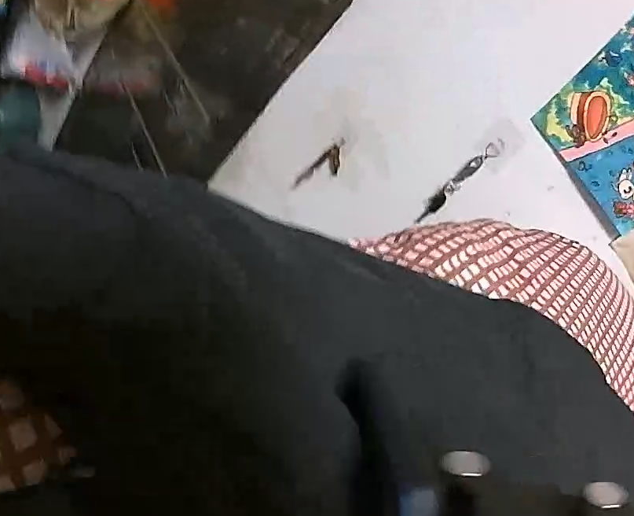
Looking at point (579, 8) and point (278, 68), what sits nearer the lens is point (579, 8).
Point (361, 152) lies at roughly 97.6 cm from the camera.
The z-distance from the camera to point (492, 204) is 79.6 cm.
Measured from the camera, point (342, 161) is 100.7 cm away.
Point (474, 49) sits 82.2 cm from the camera.
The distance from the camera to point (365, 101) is 97.4 cm.
